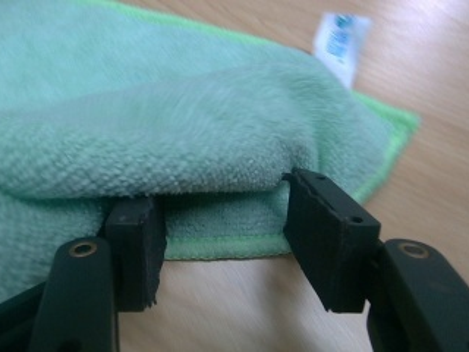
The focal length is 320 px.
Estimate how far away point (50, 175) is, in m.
0.083
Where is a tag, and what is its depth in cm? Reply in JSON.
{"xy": [337, 43], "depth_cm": 16.0}
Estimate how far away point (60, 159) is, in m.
0.083
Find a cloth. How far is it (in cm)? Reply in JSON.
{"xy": [132, 140], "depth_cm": 8.7}
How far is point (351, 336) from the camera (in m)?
0.095
